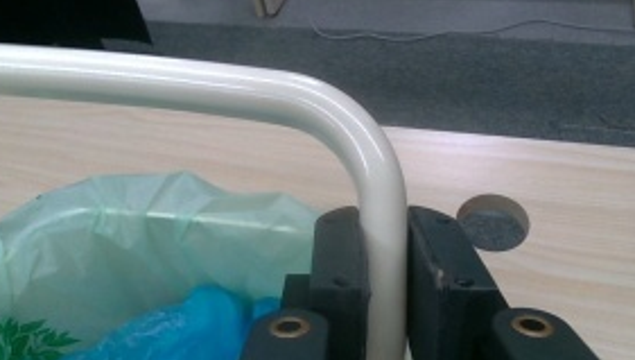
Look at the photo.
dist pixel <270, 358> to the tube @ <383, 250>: 4 cm
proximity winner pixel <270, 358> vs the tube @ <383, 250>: pixel <270, 358>
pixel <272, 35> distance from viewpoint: 166 cm
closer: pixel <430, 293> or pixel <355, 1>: pixel <430, 293>
